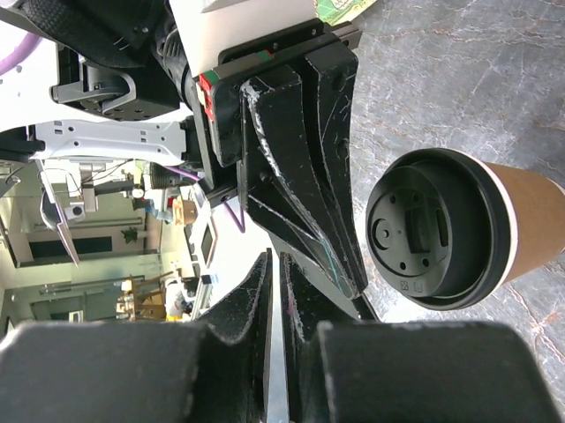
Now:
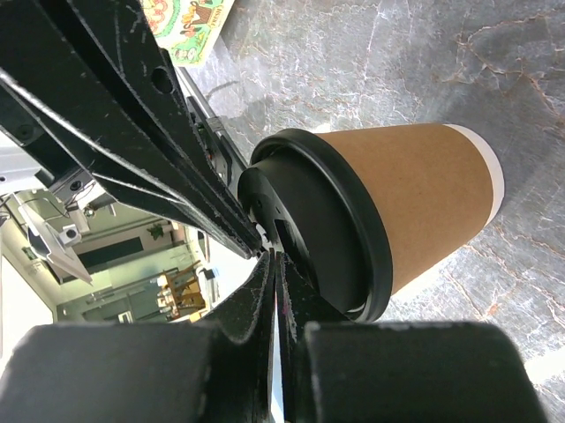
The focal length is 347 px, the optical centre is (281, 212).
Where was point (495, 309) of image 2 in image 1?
[553, 318]
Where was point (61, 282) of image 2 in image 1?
[18, 265]
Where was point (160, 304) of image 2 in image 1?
[118, 309]
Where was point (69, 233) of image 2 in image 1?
[75, 209]
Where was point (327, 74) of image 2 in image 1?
[421, 106]
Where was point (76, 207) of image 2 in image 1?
[91, 186]
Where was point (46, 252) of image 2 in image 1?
[57, 221]
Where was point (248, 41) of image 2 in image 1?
hidden
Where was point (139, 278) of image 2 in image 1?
[101, 279]
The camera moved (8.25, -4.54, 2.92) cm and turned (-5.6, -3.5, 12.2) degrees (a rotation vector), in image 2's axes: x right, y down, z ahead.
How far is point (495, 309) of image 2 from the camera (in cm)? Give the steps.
Same point in image 1: (553, 318)
Lens distortion: small
Corrected for the turn = (553, 318) rotated by (5.6, 3.5, -12.2) degrees = (597, 223)
Disparity in x = 597 - 495 = 102 px
Pixels from centre = 597 - 281 = 316 px
Depth = (focal length × move right - pixels from centre × move ahead) / disparity = (347 × 8.25 - 316 × 2.92) / 102 = (2862.75 - 922.72) / 102 = 1940.03 / 102 = 19.0 cm
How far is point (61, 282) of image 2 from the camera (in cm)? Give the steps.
Same point in image 1: (18, 265)
Lens distortion: small
Corrected for the turn = (18, 265) rotated by (5.6, 3.5, -12.2) degrees = (66, 278)
Disparity in x = 66 - 61 = 5 px, too small to triangulate
Estimated depth ≈ 513.3 cm
